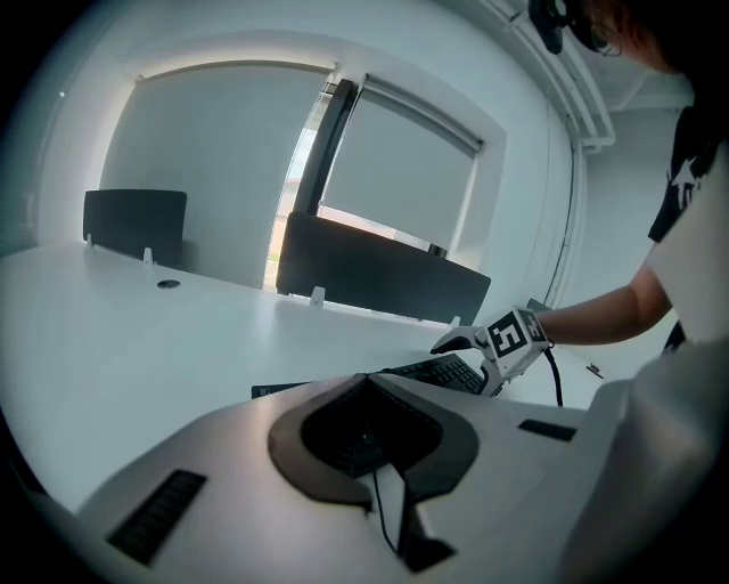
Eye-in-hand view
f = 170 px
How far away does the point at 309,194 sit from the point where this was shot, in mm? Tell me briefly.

Approximately 656 mm.

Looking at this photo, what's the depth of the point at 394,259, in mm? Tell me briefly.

Its depth is about 516 mm.

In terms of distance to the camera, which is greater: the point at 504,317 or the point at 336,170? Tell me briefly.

The point at 336,170 is farther.

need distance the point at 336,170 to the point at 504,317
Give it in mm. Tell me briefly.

~752 mm

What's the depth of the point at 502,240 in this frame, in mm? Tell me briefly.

It's 694 mm away.

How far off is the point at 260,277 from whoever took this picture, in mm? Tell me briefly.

Looks like 625 mm.

